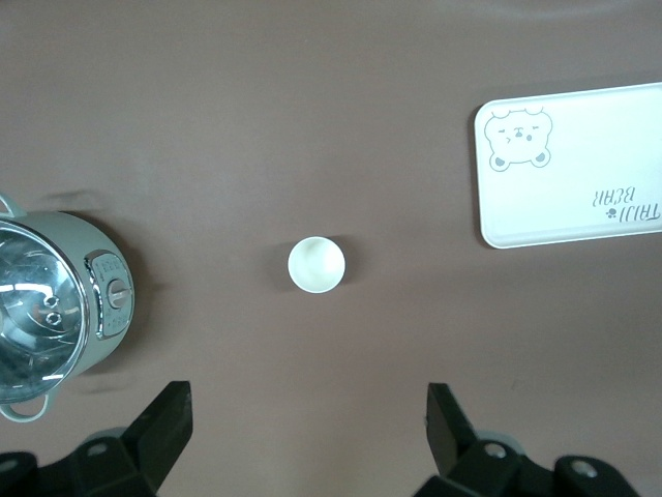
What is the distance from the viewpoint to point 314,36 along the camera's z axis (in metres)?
0.589

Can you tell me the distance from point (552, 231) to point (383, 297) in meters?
0.282

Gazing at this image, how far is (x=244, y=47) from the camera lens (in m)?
0.591

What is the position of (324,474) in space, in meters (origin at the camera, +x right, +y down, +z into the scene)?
(-0.017, 0.374, 0.673)

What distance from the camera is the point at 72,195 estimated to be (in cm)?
61.7

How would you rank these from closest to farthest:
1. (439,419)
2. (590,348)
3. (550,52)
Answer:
1. (439,419)
2. (550,52)
3. (590,348)

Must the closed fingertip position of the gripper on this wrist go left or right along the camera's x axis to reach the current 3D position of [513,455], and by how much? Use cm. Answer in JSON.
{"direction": "right", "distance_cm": 5.7}

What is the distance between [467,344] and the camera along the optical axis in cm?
64.5

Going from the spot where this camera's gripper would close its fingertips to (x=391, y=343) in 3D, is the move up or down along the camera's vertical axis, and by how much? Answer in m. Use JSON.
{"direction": "down", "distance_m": 0.083}

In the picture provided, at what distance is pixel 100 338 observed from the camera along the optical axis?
536 millimetres

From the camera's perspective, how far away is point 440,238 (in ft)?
2.050

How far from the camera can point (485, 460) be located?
0.337ft

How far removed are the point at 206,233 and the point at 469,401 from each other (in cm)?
50.4

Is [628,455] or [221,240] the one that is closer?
[221,240]

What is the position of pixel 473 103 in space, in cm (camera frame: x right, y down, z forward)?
(20.9, -22.5, 60.0)

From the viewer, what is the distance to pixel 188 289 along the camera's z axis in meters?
0.635

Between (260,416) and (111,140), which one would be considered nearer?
(111,140)

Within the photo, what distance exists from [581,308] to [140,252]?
70.8cm

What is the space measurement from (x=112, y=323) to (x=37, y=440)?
31.1cm

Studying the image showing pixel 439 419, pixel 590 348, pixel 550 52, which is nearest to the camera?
pixel 439 419

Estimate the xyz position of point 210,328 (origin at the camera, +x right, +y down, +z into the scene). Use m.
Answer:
(-0.199, 0.122, 0.643)

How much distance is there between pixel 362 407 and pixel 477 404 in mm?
189

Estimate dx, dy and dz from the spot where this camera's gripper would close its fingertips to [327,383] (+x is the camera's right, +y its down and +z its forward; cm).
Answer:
(-0.1, 15.1, 48.9)

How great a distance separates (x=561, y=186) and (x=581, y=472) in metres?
0.611

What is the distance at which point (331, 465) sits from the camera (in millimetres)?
671

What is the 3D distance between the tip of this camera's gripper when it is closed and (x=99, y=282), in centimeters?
46.7
